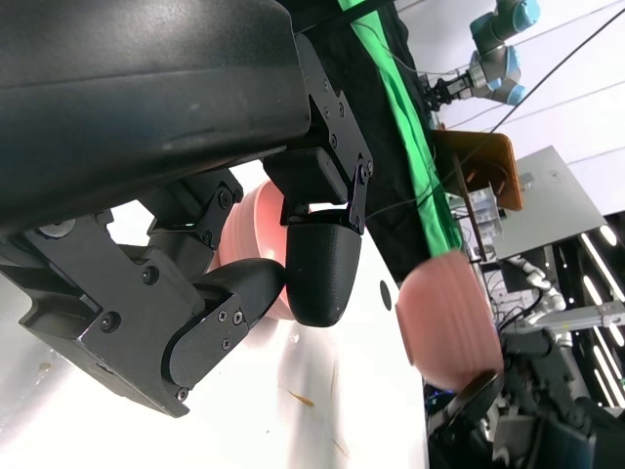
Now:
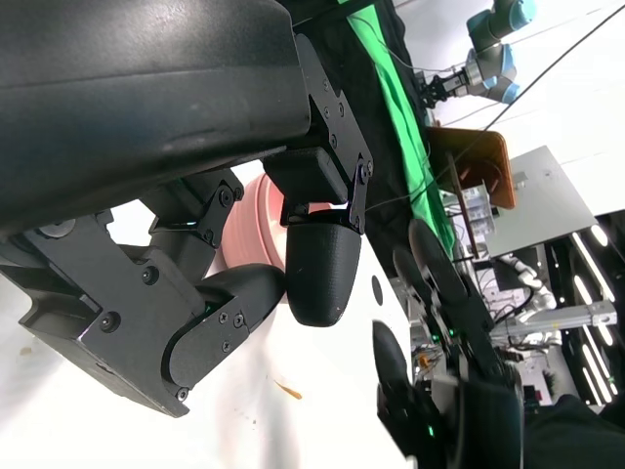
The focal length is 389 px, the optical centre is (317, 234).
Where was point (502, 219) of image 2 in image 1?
[509, 221]
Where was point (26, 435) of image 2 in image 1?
[40, 443]
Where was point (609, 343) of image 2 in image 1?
[621, 344]
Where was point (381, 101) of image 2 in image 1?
[386, 105]
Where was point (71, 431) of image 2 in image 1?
[84, 439]
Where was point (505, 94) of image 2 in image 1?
[510, 95]
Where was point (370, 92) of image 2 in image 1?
[374, 96]
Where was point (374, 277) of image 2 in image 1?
[382, 281]
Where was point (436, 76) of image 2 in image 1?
[439, 79]
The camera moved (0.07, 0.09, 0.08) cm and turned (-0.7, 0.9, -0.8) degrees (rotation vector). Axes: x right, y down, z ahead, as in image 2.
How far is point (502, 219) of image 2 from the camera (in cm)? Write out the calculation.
In image 1: (509, 221)
Lens distortion: small
With the camera's turn undone = (509, 221) rotated by (0.7, -0.9, 0.8) degrees = (502, 219)
Parallax in x = 502 - 502 = 0 px, too small to triangulate
Depth by eye ~ 166.1 cm
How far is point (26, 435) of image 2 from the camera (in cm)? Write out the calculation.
In image 1: (40, 443)
Lens distortion: small
With the camera's turn undone = (40, 443) rotated by (0.7, -0.9, 0.8) degrees = (30, 435)
Parallax in x = 30 - 26 = 4 px, too small to triangulate
Depth by eye ~ 16.2 cm
